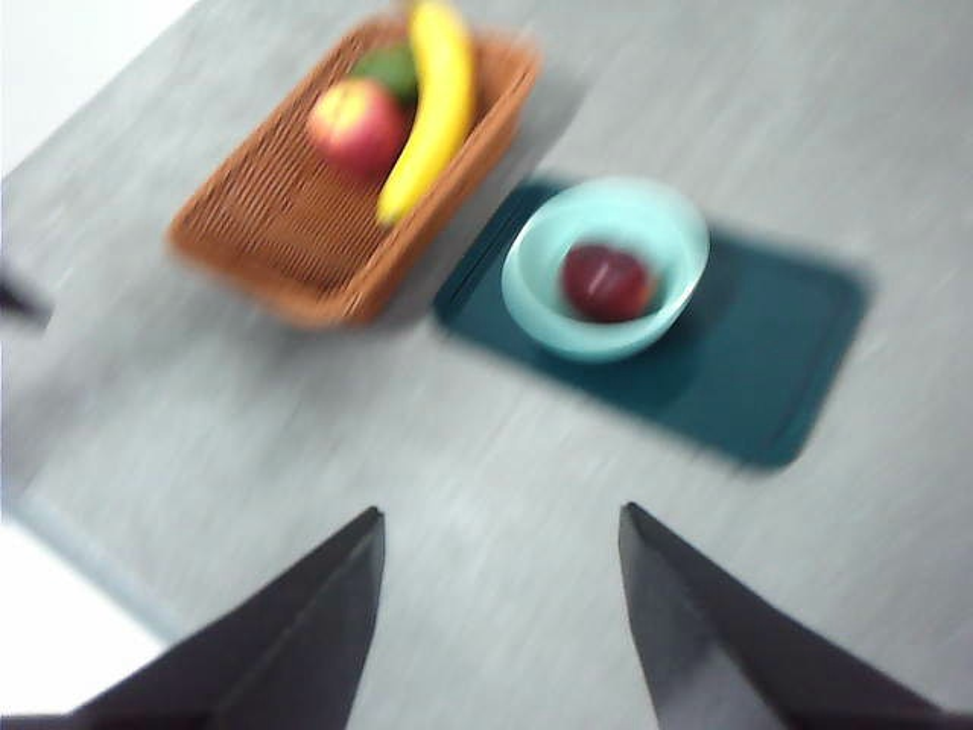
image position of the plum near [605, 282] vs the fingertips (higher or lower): higher
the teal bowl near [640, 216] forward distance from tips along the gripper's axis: 35.7 cm
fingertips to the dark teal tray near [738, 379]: 34.0 cm
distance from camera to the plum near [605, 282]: 42.0 cm
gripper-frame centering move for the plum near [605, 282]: 6.5 cm right, then 3.3 cm down
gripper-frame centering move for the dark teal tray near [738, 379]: 14.9 cm right, then 9.2 cm down
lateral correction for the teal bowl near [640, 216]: right
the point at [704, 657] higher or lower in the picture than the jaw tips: lower
